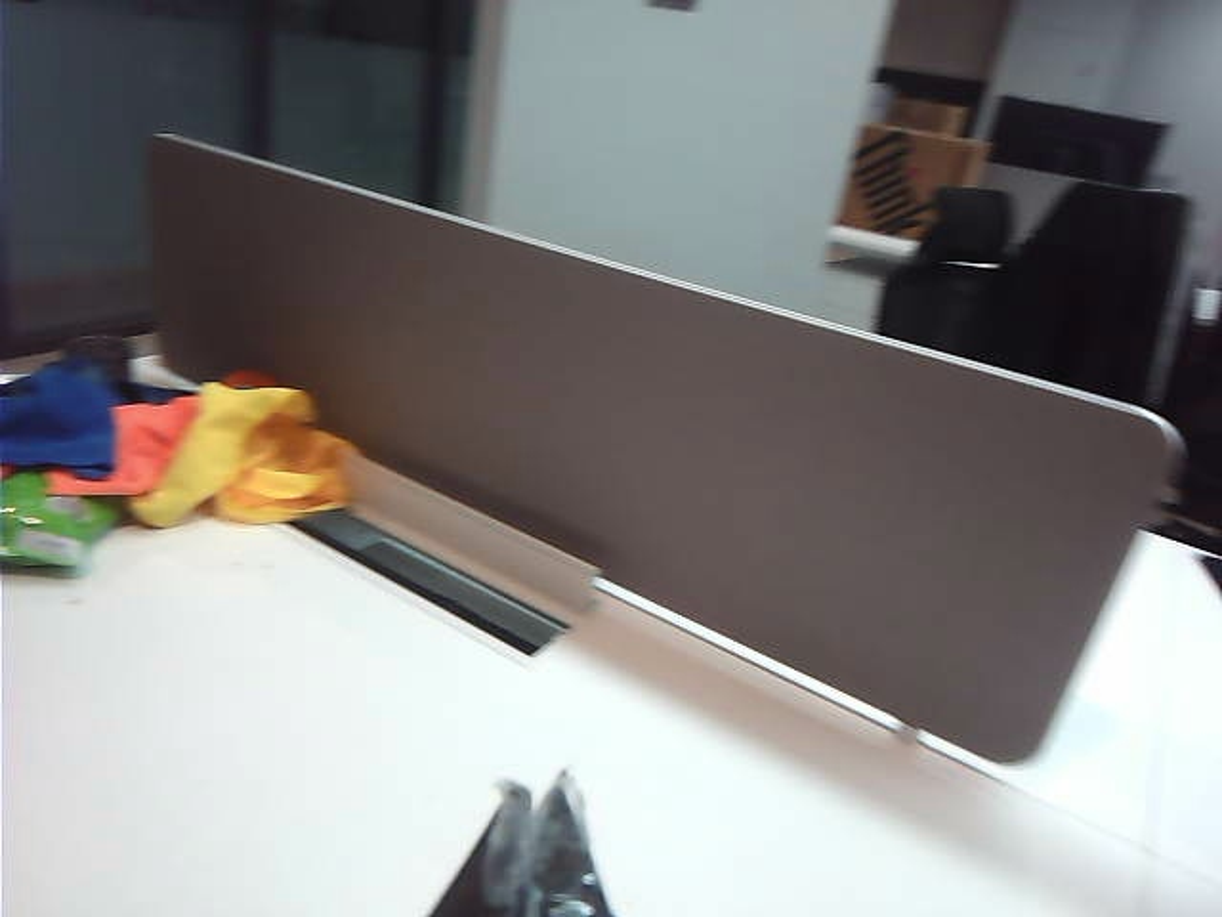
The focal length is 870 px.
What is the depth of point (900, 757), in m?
0.76
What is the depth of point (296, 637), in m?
0.79
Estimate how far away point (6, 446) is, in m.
0.85
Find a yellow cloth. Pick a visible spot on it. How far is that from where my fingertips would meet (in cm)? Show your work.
Where the fingertips would meet: at (540, 794), depth ≈ 9.6 cm
Yellow cloth: at (249, 453), depth ≈ 97.5 cm
Forward = object depth − fingertip depth = 97.5 − 9.6 = 87.9 cm
Right of the fingertips ≈ -40.8 cm
Down from the fingertips ≈ -4.0 cm
Distance = √(forward² + right² + down²) = √(87.9² + (-40.8)² + (-4.0)²) = 97.0 cm
